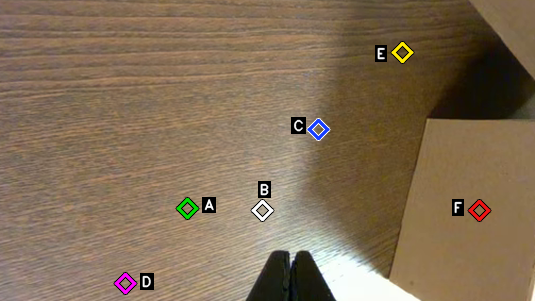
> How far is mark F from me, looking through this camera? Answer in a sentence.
Relative to the camera, mark F sits at a depth of 22.0 cm.
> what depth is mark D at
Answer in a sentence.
The depth at mark D is 19.3 cm.
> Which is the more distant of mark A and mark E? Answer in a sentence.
Comparing how far mark A and mark E are from the camera, the farther is mark E.
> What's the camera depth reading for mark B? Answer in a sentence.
Along the camera's viewing axis, mark B is 22.0 cm out.
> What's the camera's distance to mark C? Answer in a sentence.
The camera sees mark C at a depth of 23.0 cm.
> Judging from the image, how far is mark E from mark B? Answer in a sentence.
The estimated distance from mark B to mark E is 15.7 cm.
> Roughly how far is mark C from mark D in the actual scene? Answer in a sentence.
The actual distance between mark C and mark D is close to 14.5 cm.
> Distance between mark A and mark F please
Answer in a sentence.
Taking depth into account, mark A and mark F are 18.8 cm apart.
